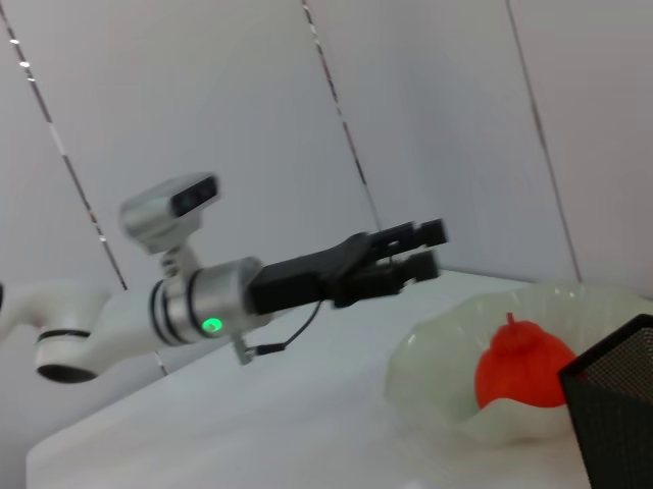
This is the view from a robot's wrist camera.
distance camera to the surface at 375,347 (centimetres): 73.0
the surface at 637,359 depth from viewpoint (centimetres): 36.0
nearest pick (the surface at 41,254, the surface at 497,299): surface at 497,299
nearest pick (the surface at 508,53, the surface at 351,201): surface at 508,53
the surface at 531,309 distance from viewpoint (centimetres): 58.8
